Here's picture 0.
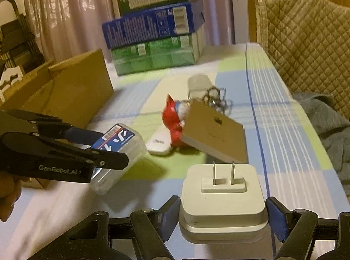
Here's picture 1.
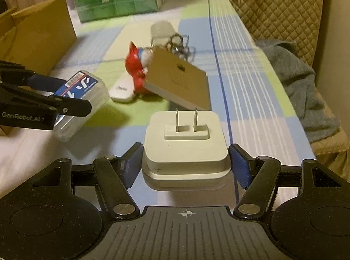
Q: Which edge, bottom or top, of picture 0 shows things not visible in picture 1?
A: top
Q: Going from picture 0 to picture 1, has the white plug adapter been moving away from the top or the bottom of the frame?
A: the bottom
